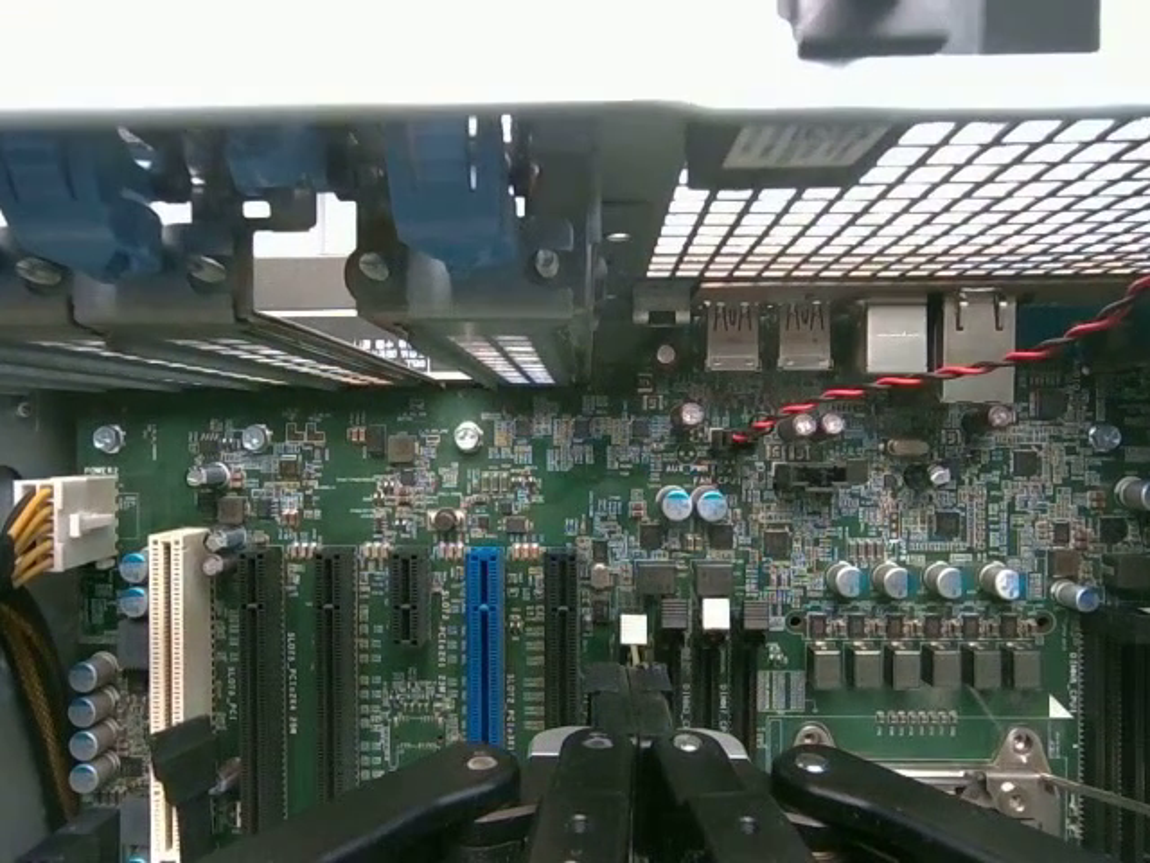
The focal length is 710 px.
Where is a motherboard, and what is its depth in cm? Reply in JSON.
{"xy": [428, 565], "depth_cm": 19.2}
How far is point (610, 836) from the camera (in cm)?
7.5
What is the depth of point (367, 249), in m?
0.084
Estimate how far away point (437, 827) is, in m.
0.081
